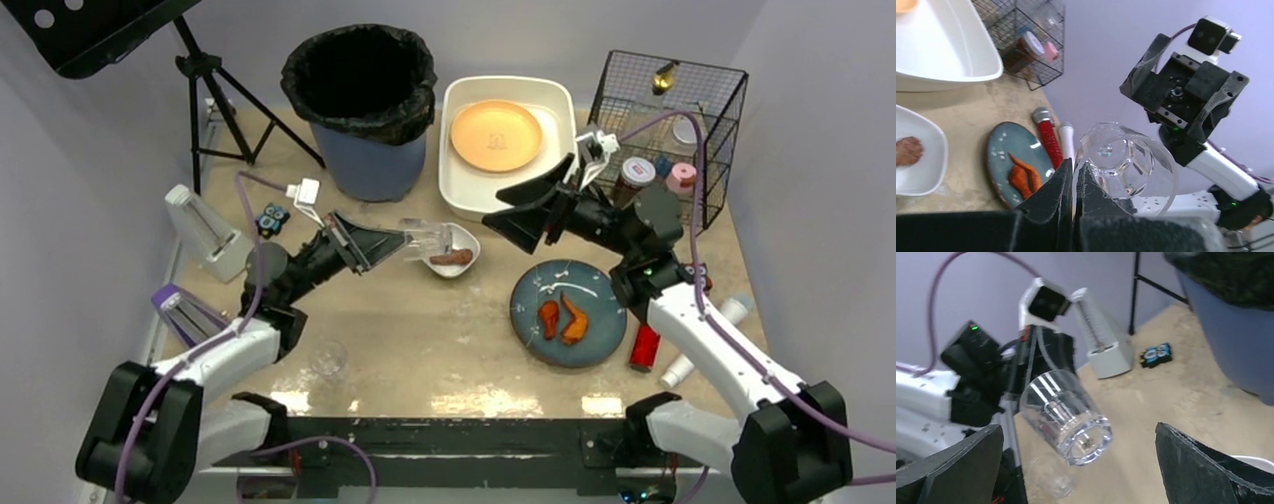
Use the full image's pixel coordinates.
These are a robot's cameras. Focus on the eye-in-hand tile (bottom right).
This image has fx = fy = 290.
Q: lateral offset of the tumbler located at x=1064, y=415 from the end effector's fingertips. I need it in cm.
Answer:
Left 1.2 centimetres
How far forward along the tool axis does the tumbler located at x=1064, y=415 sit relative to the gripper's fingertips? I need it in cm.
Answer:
5.5 centimetres
